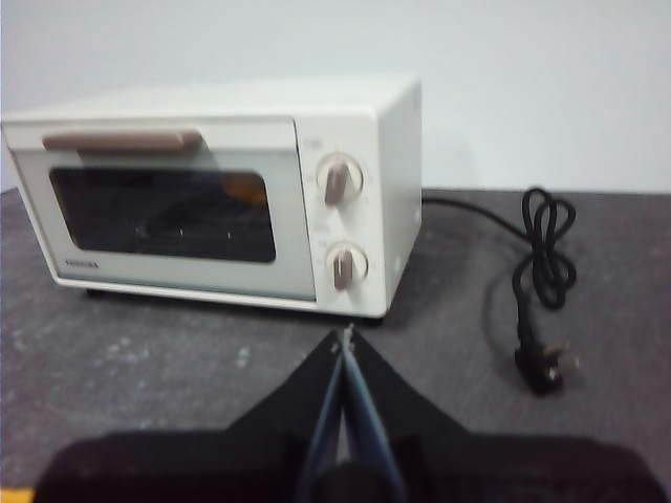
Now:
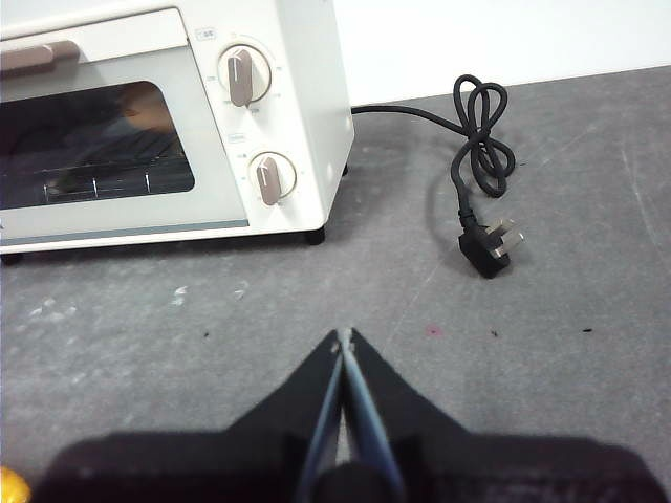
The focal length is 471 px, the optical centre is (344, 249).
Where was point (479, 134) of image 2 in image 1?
[543, 245]
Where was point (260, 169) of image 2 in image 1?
[338, 260]
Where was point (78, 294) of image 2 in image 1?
[151, 339]
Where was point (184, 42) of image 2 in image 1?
[293, 146]
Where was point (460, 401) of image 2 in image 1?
out of view
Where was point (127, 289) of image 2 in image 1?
[196, 342]
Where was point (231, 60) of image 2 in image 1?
[331, 171]
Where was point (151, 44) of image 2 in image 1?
[264, 142]
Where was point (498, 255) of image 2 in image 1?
[552, 378]
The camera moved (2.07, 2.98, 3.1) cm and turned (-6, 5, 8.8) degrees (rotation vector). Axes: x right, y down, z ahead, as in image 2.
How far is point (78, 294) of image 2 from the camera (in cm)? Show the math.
Match in image 1: (151, 339)
Lens distortion: small
Corrected for the turn = (151, 339) rotated by (6, -5, -8.8) degrees = (118, 323)
Parallax in x = 118 − 78 = 40 px
Pixels from centre = 118 − 344 = -226 px
Depth = (focal length × move right − pixels from centre × move ahead) ÷ parallax = (471 × 2.07 − (-226) × 3.1) ÷ 40 = (974.97 − (-700.6)) ÷ 40 = 1675.57 ÷ 40 = 41.9 cm
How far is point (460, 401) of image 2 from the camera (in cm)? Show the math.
Match in image 1: out of view, so can't triangulate
Depth by eye ≈ 25.6 cm
